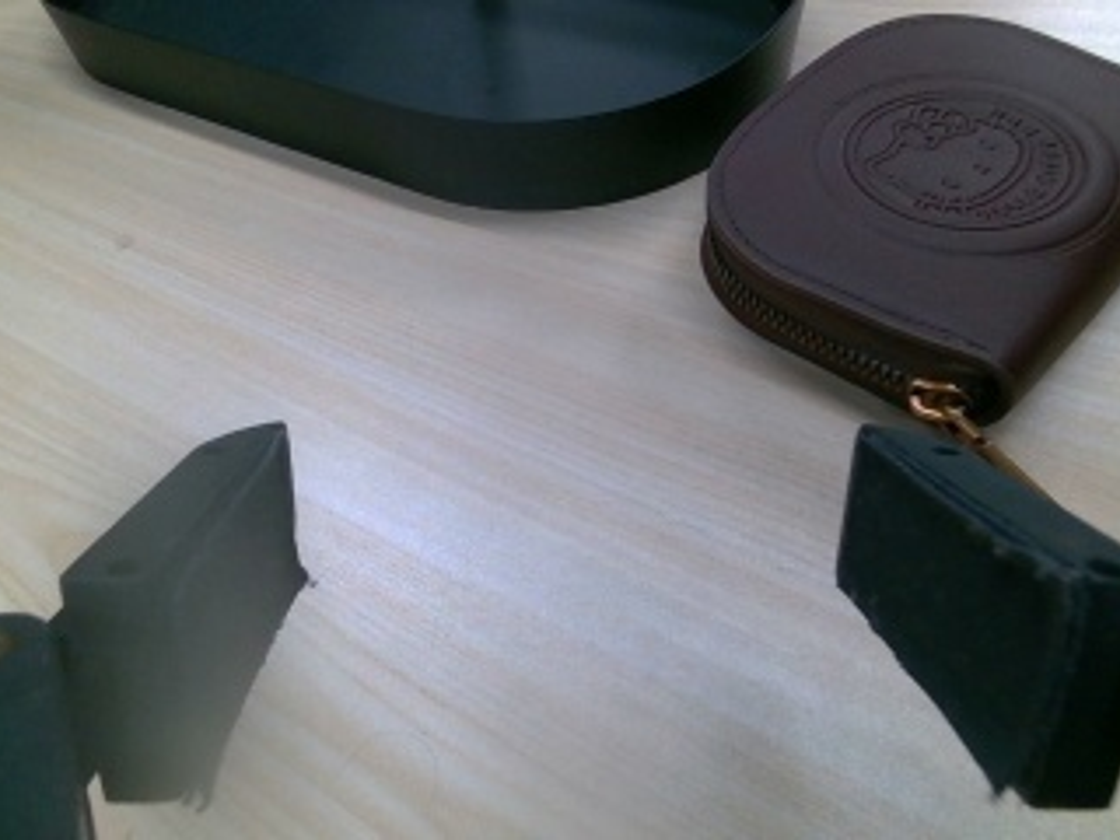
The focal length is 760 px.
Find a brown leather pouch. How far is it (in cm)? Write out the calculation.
Location: (950, 183)
Edges: (810, 68), (1092, 314)
Apparent size = √((1092 − 810)² + (314 − 68)²) = 374 px
Real size ≈ 8.9 cm
Distance = focal length × real size / apparent size = 760 × 8.9 / 374 = 18.1 cm
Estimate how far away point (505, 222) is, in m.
0.213
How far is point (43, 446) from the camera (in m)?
0.188
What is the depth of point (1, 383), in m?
0.202
